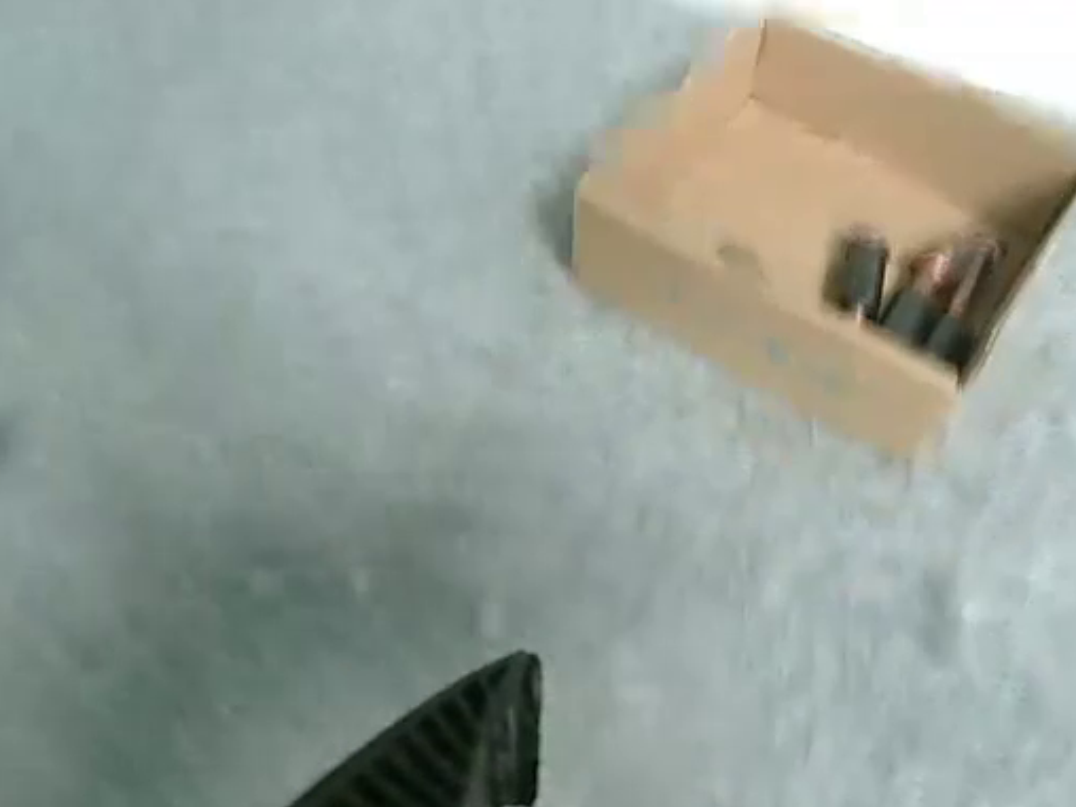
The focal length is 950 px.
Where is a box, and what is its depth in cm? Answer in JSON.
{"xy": [750, 316], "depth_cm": 33.2}
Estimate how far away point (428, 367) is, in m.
0.351
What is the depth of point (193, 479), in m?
0.323
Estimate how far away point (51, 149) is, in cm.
39.0
